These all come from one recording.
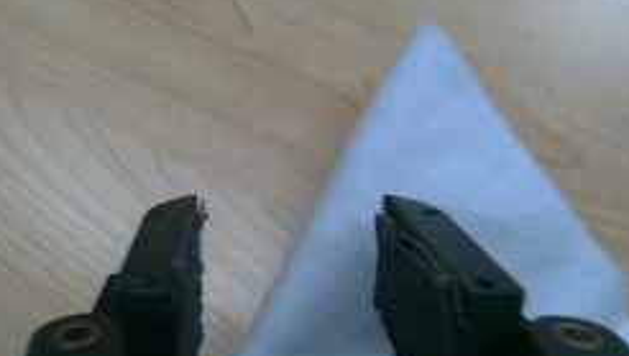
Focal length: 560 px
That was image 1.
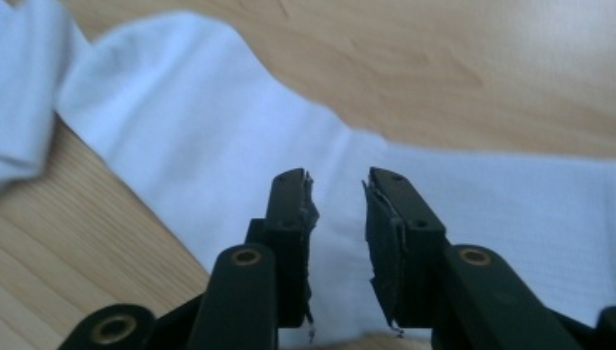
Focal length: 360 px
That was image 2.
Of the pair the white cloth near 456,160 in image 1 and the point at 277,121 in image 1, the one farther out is the point at 277,121 in image 1.
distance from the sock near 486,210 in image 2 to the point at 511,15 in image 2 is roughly 104 millimetres
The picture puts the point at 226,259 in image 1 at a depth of 139 millimetres.
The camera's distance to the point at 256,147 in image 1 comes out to 154 millimetres.
